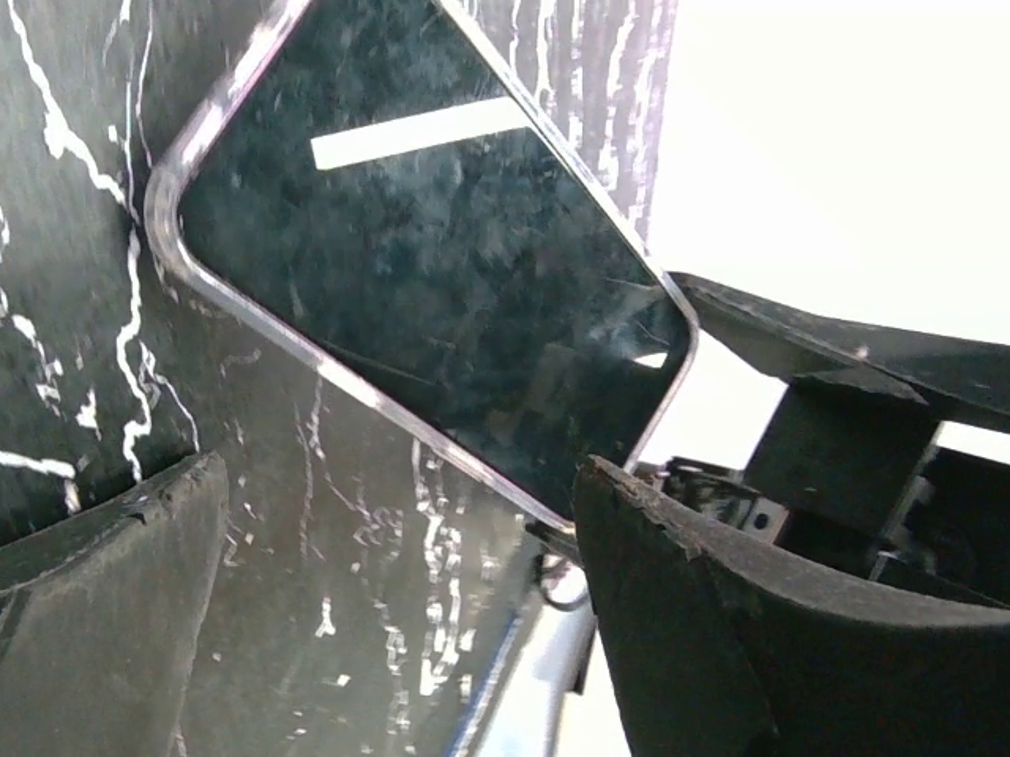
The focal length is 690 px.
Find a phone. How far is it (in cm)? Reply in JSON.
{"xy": [377, 208], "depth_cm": 13.4}
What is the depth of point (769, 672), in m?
0.070
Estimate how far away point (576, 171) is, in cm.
15.9
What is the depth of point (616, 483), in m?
0.123
